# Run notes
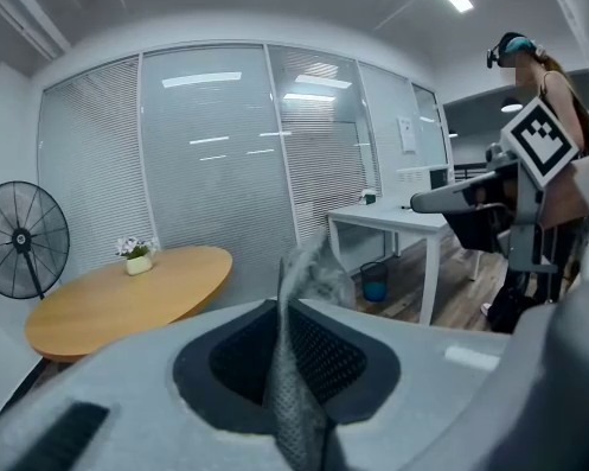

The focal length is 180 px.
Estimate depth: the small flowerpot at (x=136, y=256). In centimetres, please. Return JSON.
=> {"result_cm": 67.9}
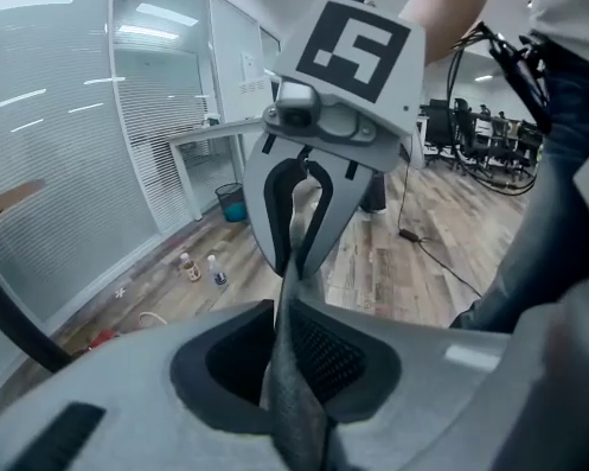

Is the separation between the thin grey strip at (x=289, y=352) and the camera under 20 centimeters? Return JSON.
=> {"result": true}
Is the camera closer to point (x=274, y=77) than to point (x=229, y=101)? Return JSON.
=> {"result": true}
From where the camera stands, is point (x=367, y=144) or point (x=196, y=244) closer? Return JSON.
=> {"result": "point (x=367, y=144)"}
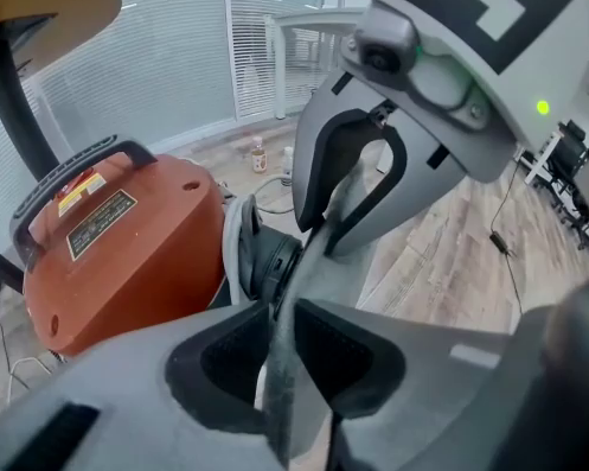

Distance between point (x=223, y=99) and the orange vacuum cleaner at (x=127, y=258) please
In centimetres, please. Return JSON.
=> {"result_cm": 129.2}
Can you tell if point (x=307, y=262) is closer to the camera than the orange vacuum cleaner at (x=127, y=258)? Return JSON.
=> {"result": false}
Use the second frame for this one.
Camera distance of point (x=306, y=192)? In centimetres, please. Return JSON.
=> {"result_cm": 184.5}
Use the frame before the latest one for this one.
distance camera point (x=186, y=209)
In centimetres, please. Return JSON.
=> {"result_cm": 140.1}
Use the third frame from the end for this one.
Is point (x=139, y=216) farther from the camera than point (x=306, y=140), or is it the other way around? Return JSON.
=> {"result": "point (x=306, y=140)"}
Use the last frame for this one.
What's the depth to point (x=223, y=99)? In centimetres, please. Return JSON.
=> {"result_cm": 91.7}
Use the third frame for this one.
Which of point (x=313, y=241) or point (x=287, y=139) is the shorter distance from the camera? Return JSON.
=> {"result": "point (x=313, y=241)"}
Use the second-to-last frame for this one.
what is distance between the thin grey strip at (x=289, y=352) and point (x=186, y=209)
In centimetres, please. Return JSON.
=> {"result_cm": 163.5}
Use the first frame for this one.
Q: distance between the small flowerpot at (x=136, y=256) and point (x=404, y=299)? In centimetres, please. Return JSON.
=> {"result_cm": 186.0}
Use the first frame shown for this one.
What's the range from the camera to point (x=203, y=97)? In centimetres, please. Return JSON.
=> {"result_cm": 102.8}
